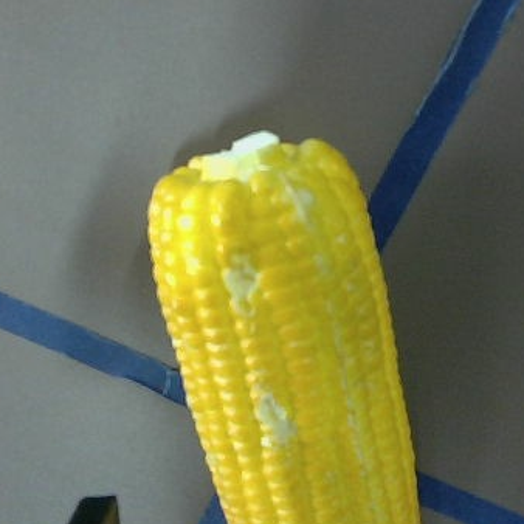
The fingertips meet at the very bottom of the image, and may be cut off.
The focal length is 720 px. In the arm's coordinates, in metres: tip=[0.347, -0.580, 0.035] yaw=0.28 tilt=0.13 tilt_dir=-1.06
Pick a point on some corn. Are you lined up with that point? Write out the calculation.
Corn: pixel (267, 272)
Spot straight below the gripper: (329, 486)
Gap right in the picture ≈ -0.013 m
Gap up in the picture ≈ 0.052 m
Picture right, in the arm's axes = (cos(yaw), sin(yaw)) = (cos(0.28), sin(0.28)) = (0.961, 0.276)
Picture up, in the arm's axes = (-sin(yaw), cos(yaw)) = (-0.276, 0.961)
Move = gap right * picture right + gap up * picture up = -0.013 * (0.961, 0.276) + 0.052 * (-0.276, 0.961) = (-0.027, 0.046) m
Target = tip + move = (0.347, -0.580) + (-0.027, 0.046) = (0.320, -0.534) m
Distance to move = sqrt((-0.027)^2 + 0.046^2) = 0.053 m
Lined up (within 0.02 m)? 0.053 >= 0.02, so no
